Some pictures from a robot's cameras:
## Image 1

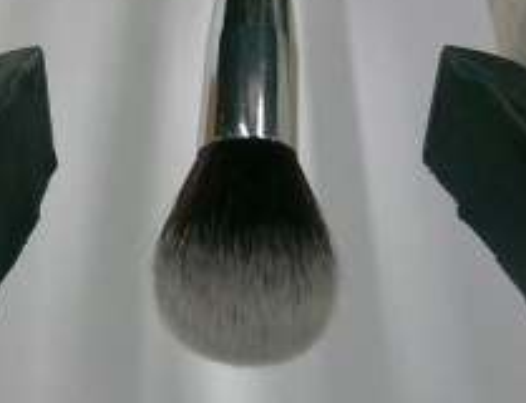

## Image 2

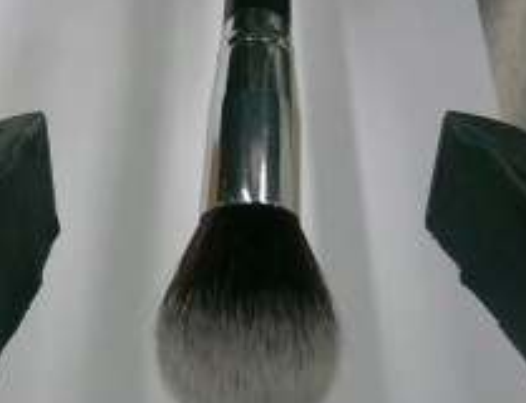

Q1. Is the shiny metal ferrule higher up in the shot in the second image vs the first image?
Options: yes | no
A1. no

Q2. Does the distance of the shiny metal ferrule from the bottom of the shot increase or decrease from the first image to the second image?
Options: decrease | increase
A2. decrease

